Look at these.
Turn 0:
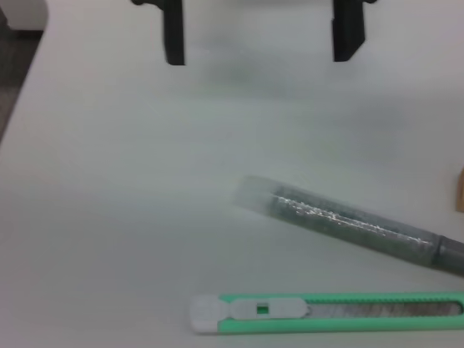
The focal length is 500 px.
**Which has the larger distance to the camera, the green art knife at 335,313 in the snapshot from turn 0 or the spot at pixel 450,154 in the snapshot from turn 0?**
the spot at pixel 450,154 in the snapshot from turn 0

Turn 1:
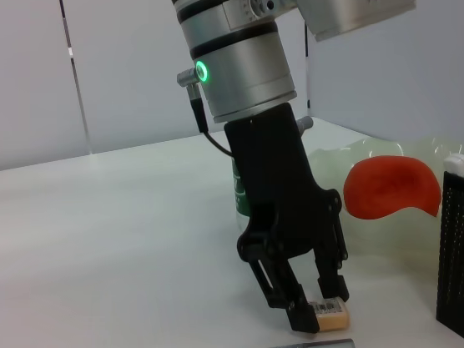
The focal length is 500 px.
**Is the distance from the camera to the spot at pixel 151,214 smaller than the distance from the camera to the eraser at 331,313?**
no

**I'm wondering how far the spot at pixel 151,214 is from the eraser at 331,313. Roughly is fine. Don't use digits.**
eleven inches

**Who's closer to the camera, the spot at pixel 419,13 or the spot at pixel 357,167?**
the spot at pixel 357,167

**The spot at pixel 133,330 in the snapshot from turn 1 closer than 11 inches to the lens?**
no

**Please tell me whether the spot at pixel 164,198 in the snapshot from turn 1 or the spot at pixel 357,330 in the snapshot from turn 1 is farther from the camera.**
the spot at pixel 164,198 in the snapshot from turn 1

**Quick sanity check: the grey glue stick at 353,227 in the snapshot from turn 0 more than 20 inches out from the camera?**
no

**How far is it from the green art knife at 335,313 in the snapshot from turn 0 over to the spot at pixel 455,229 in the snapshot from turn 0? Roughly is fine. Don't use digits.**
three inches

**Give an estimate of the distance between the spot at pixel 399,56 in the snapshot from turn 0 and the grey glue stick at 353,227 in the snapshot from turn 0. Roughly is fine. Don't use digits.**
five inches

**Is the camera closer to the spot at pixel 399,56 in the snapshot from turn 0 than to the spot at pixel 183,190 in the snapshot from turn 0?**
no

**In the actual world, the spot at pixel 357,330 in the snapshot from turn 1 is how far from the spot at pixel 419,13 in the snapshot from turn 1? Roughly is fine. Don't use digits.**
eighteen inches

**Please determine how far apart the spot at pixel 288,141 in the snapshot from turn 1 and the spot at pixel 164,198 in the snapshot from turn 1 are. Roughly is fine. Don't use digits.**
thirteen inches

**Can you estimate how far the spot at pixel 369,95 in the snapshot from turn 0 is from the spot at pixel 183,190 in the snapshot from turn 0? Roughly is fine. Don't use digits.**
five inches

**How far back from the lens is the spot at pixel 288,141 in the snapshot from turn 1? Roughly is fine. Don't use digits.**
twelve inches

